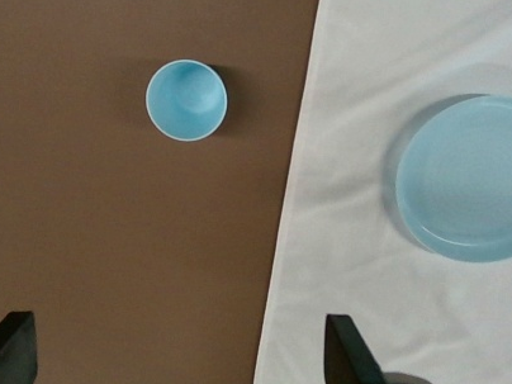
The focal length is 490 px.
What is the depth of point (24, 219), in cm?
59.3
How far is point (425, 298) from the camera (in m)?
0.565
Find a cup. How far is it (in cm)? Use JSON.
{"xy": [188, 100], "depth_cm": 52.6}
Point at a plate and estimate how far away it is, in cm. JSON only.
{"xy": [486, 176], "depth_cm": 51.7}
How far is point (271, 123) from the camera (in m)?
0.534
